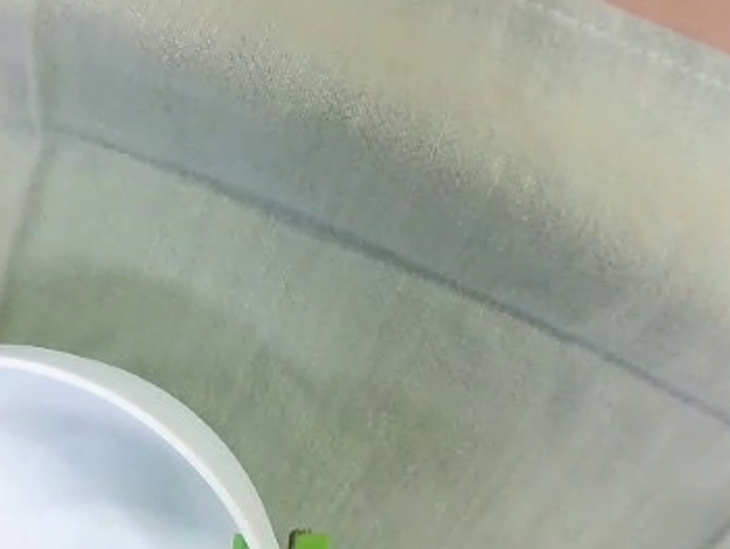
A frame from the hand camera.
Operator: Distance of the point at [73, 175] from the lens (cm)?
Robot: Approximately 16.4cm
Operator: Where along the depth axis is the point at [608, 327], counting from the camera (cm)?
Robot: Approximately 15.8cm
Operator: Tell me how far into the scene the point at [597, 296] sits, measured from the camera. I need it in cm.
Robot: Approximately 15.4cm
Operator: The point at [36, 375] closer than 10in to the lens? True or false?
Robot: True
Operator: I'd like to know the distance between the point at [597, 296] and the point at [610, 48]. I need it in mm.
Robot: Approximately 53mm
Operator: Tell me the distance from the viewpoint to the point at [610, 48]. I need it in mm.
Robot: Approximately 153mm
